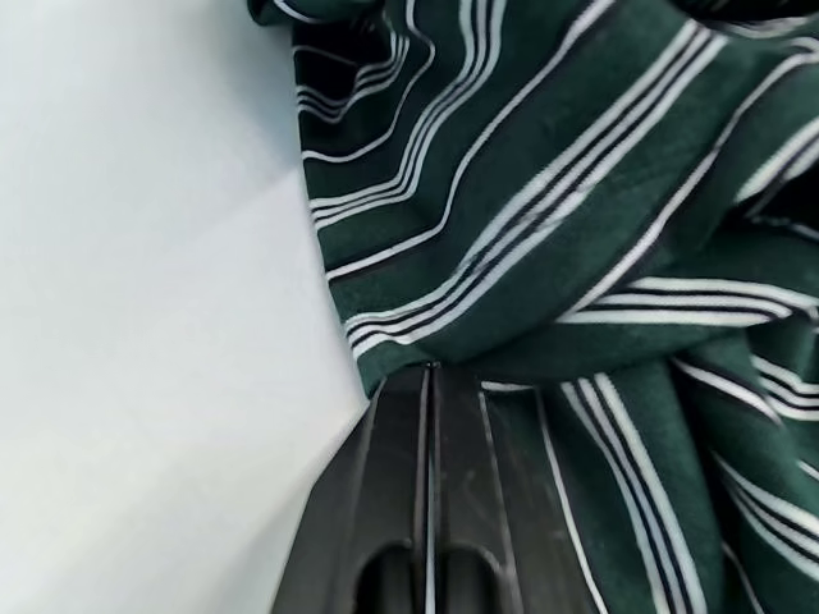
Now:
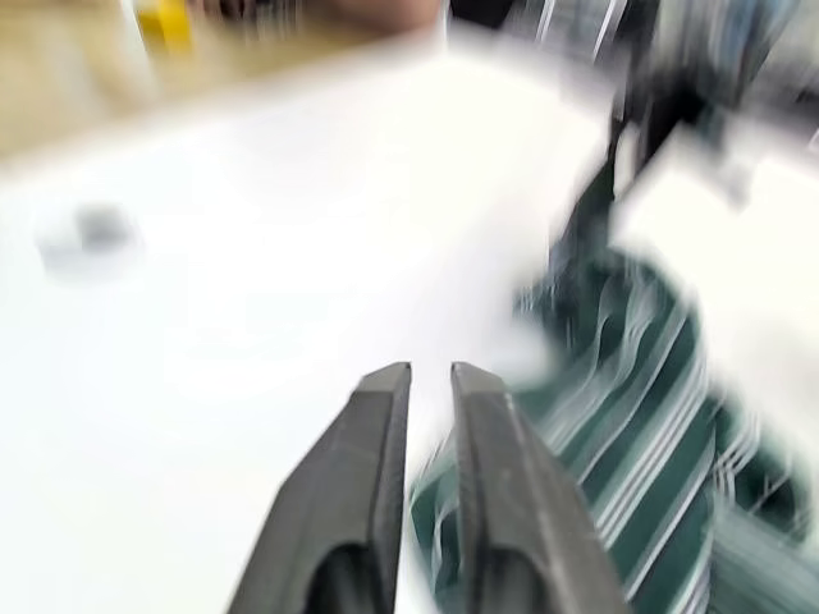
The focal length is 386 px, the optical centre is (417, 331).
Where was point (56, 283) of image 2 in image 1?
out of view
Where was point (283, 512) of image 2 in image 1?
on the gripper
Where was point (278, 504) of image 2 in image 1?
on the gripper
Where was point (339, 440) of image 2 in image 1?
on the gripper
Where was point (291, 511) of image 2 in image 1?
on the gripper
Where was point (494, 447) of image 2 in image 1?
on the gripper
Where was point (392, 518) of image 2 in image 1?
on the gripper
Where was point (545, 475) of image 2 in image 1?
on the gripper
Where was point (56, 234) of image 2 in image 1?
out of view
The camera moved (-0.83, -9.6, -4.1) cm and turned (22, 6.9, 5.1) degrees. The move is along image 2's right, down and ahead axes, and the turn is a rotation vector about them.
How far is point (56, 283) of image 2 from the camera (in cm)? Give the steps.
In image 1: out of view, so can't triangulate
Depth by eye ≈ 24.6 cm
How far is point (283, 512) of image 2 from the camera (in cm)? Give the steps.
In image 1: it moves with the camera, so can't triangulate
Depth by eye ≈ 5.9 cm
